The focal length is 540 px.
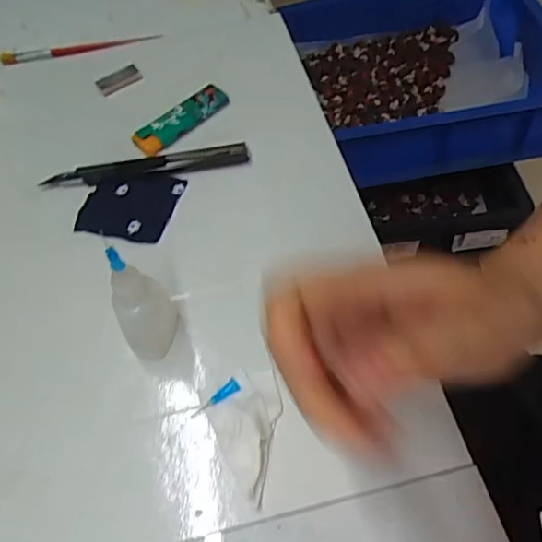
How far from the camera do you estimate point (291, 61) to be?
445 mm

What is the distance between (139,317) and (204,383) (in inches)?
2.13

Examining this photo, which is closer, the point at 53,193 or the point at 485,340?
the point at 485,340

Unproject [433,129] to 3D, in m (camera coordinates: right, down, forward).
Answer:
(0.243, -0.212, 0.801)

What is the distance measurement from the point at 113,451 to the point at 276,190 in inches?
7.79

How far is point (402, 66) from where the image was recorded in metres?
1.04

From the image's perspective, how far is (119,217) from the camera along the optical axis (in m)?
0.36

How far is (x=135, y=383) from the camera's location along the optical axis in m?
0.31

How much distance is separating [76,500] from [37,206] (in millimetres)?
195

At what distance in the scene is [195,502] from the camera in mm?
267

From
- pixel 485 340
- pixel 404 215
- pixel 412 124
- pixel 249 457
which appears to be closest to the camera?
pixel 485 340

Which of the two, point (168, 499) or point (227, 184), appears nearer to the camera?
point (168, 499)

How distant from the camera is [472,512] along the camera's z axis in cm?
26.0

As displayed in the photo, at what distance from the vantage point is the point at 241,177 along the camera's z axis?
1.245 ft

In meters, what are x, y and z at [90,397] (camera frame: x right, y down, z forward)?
(-0.103, 0.072, 0.306)

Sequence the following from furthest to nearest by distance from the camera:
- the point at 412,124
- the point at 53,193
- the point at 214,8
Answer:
the point at 412,124
the point at 214,8
the point at 53,193

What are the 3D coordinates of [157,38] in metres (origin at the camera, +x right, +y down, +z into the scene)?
(-0.100, -0.204, 0.470)

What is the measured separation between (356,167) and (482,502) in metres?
0.64

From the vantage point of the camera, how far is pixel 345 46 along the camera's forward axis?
1088 millimetres

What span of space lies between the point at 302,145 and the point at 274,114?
1.56 inches

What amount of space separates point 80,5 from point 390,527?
52.0 centimetres

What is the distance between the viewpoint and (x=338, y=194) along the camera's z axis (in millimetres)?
370

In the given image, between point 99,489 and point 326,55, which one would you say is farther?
point 326,55
